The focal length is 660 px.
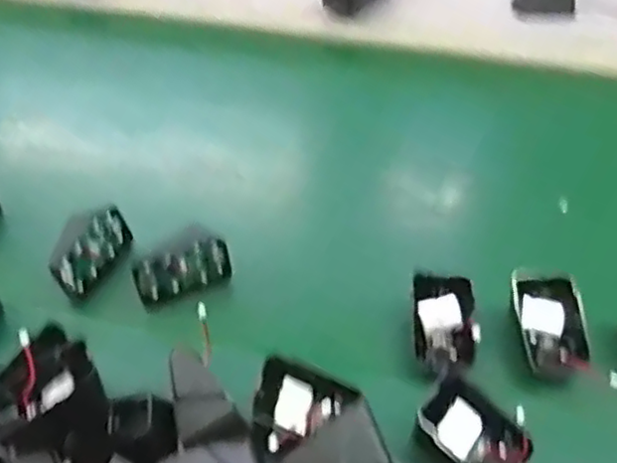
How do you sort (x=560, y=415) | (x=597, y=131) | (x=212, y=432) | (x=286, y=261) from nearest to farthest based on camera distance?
(x=212, y=432)
(x=560, y=415)
(x=286, y=261)
(x=597, y=131)

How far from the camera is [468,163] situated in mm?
753

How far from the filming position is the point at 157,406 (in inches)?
15.53

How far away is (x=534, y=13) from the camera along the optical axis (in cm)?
76.2

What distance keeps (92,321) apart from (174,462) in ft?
0.539

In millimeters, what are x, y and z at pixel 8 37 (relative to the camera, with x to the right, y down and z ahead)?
(-421, -272, 916)

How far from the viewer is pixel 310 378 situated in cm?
40.6

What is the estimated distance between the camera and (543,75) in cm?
71.1

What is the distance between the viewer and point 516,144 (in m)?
0.735

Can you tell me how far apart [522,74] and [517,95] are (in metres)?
0.024

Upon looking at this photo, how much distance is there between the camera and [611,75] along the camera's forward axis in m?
0.689

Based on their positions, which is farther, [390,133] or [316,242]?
[390,133]

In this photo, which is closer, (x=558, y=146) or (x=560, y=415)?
(x=560, y=415)

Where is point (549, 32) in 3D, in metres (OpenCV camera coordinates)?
(0.274, -0.226, 0.745)

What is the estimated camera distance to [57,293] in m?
0.490

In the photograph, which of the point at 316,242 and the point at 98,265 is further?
the point at 316,242

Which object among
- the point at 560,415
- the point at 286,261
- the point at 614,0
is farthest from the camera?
the point at 614,0

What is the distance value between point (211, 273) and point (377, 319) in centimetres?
13.5

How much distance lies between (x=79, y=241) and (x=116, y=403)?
0.135 m

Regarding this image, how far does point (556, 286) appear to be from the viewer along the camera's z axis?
46.7 centimetres

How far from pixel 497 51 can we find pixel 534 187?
0.156 meters

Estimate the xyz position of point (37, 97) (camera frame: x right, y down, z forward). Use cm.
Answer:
(-41.9, -20.6, 101.0)

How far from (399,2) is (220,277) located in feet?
1.425
